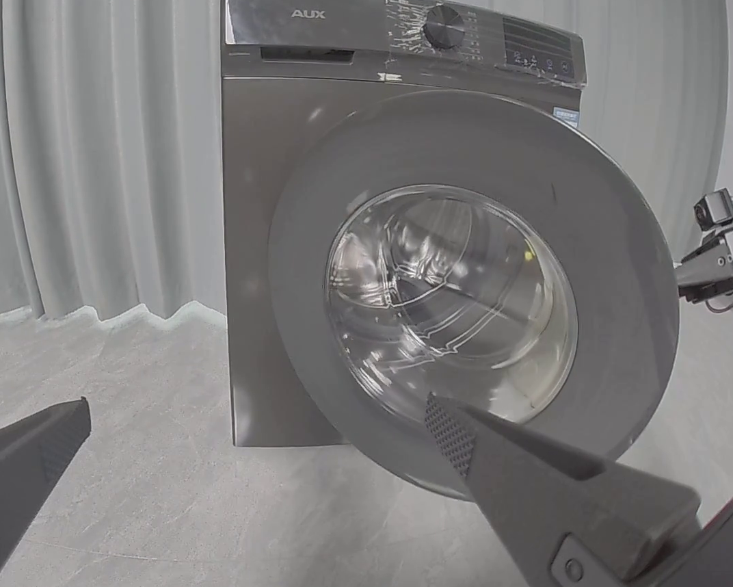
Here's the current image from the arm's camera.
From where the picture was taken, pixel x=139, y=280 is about 98 cm away.
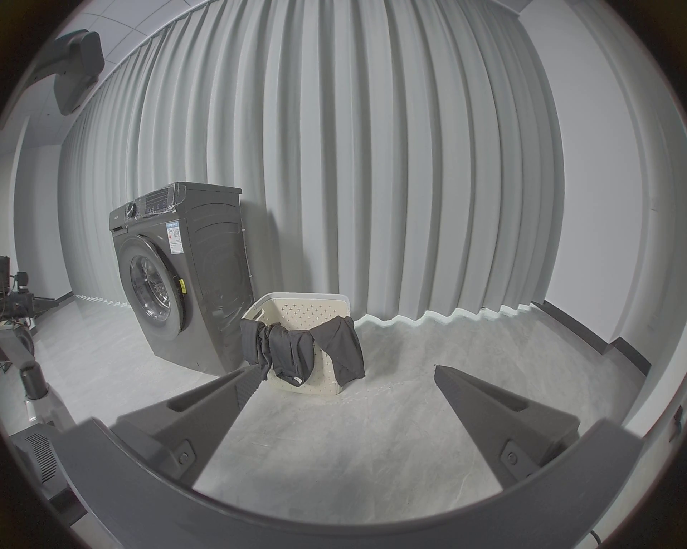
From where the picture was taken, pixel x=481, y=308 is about 120 cm away.
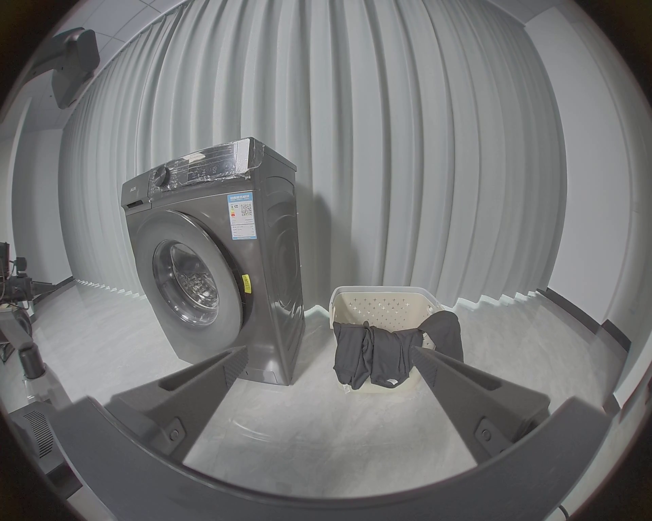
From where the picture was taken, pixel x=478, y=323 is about 87 cm away.
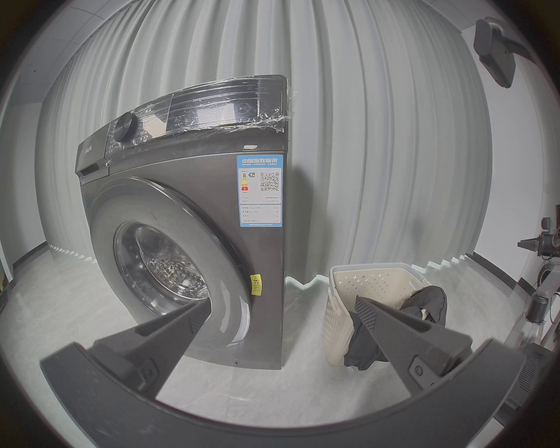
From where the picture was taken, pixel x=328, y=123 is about 67 cm away.
